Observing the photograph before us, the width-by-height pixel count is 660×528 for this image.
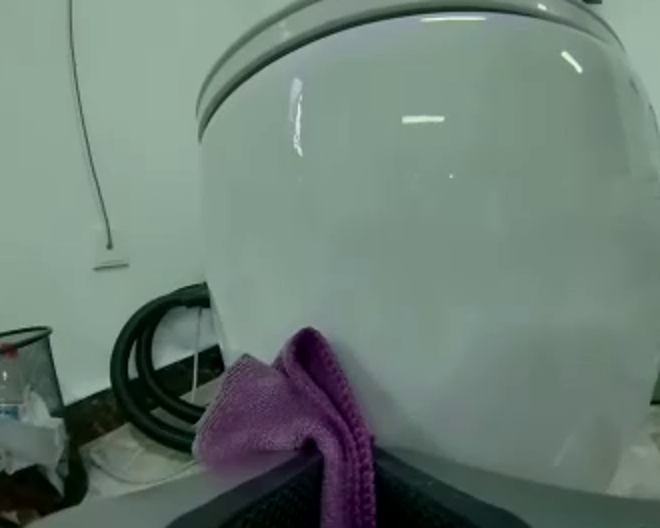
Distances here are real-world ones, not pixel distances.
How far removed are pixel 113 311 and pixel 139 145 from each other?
41.6 centimetres

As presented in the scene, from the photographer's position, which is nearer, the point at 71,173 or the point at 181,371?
the point at 71,173

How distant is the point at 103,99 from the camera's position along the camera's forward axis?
593mm

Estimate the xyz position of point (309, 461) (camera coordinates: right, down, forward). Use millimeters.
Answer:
(-7, 63, 84)

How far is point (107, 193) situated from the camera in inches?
23.98

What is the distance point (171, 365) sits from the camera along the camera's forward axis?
0.687m

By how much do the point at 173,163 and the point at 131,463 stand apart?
2.391 feet

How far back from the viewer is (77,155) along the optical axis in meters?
0.546

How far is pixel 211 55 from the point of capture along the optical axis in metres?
0.883

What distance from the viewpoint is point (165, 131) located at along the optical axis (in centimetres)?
74.8

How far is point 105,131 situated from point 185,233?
1.084ft

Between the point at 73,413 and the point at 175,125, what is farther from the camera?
the point at 175,125

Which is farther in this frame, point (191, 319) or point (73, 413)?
point (191, 319)

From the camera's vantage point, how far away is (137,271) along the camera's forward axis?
2.187ft

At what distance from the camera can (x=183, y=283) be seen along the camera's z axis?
78.1 centimetres

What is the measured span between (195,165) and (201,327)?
46.5 centimetres

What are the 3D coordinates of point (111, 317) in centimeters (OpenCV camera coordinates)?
(-50.3, 11.0, 60.0)

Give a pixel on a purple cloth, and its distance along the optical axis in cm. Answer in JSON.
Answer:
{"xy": [321, 465], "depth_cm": 8.5}
